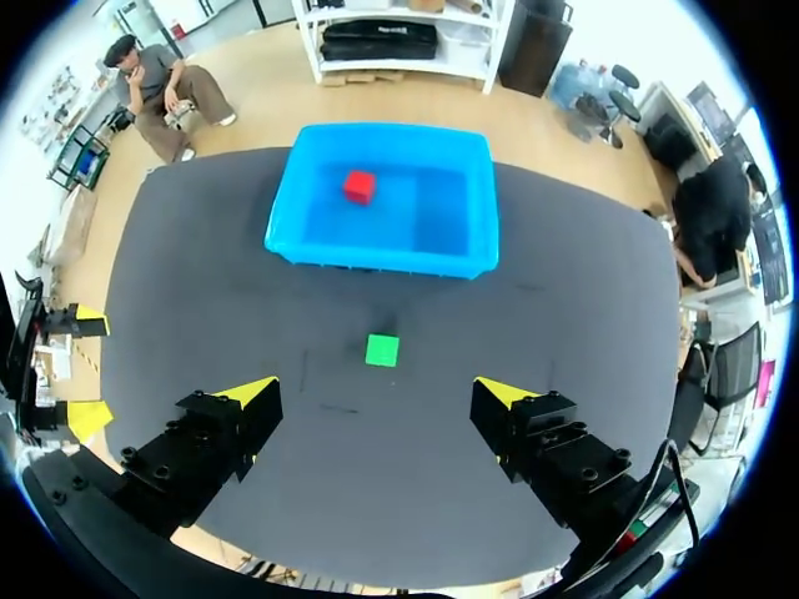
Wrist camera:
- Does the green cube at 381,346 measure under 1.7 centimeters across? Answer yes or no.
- no
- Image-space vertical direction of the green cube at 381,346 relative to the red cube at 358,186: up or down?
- down
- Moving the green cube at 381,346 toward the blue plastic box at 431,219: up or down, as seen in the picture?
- up
